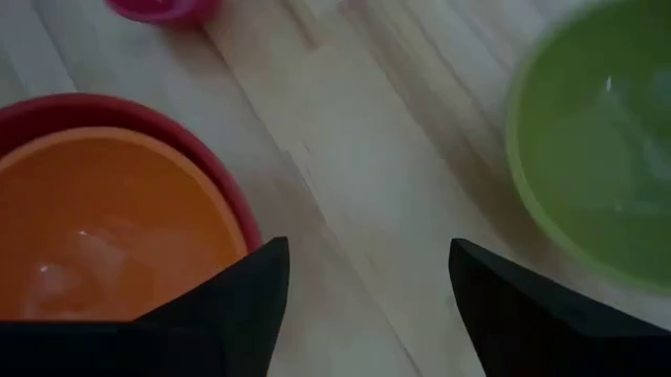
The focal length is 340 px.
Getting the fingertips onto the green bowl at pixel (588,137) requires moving 19cm right, 0cm up and 17cm forward.
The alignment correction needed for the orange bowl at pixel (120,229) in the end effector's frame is 18cm left and 6cm down.
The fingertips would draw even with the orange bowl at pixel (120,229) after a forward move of 13cm.
